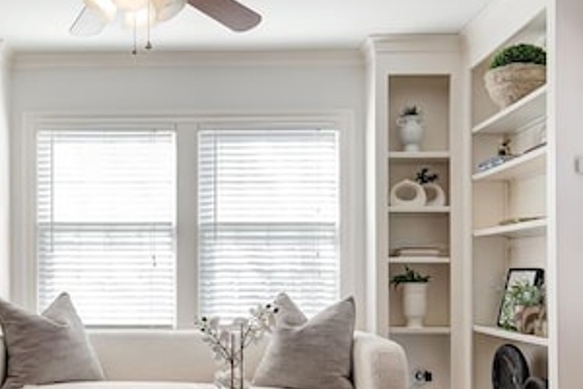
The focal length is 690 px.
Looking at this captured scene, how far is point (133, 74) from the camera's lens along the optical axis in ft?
15.2

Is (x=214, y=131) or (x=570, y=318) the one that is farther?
(x=214, y=131)

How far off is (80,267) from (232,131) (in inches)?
53.8

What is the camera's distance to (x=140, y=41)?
4.40 meters

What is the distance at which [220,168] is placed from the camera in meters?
4.66

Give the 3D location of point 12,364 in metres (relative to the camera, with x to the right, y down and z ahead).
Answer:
(-1.44, 0.88, 3.36)

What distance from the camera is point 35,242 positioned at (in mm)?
4488

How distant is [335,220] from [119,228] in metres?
1.44

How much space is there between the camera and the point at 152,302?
4.52 meters

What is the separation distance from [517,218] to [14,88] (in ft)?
10.8

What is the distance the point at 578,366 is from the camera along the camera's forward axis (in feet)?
10.8

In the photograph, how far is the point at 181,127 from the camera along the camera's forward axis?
15.2 feet

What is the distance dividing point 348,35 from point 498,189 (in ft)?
4.34

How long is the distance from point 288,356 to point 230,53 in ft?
6.93

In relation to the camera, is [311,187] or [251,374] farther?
[311,187]

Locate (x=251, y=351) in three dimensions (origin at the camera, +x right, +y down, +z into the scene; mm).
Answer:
(-229, 893, 3876)

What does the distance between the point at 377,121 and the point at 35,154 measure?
88.7 inches

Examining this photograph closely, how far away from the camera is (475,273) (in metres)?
4.37

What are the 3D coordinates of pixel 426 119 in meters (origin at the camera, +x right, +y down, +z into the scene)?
(0.87, -0.48, 4.85)

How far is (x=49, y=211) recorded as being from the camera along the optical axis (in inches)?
178
